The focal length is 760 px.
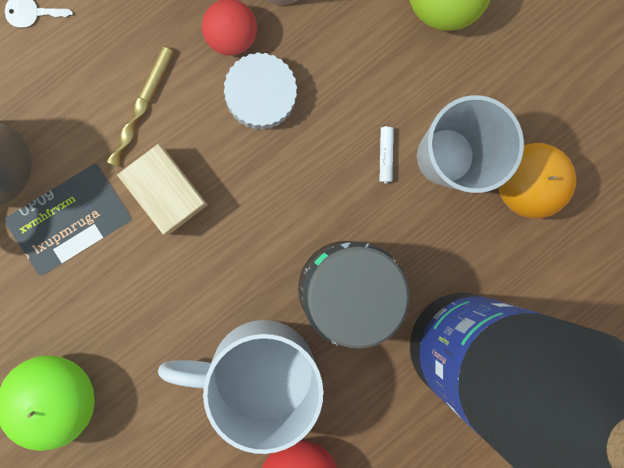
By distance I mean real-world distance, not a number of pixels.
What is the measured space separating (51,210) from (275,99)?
19.9 centimetres

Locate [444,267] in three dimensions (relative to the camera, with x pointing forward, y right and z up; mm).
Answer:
(624, 109, -27)

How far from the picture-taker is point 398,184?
62.1 centimetres

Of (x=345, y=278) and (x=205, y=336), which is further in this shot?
(x=205, y=336)

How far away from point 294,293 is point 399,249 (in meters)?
0.094

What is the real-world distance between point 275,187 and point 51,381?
0.224 metres

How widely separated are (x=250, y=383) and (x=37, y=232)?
20.8 cm

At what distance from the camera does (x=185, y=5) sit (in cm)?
60.9

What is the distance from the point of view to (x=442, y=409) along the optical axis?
0.624m

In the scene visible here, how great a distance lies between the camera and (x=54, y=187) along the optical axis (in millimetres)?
602

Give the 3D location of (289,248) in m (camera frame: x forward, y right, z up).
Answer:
(0.615, -0.018, -0.012)

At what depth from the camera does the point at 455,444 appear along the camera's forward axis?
0.625m

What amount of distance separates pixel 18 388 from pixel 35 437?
37mm

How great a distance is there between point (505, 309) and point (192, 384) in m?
0.223

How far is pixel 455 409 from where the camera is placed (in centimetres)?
50.0

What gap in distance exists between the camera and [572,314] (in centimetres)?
63.1

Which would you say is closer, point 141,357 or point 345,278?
point 345,278

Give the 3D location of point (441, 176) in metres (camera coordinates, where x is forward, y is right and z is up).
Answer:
(0.533, 0.091, 0.040)

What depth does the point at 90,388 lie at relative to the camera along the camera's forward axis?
573mm

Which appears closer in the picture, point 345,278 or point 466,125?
point 345,278

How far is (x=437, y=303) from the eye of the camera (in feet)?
1.993
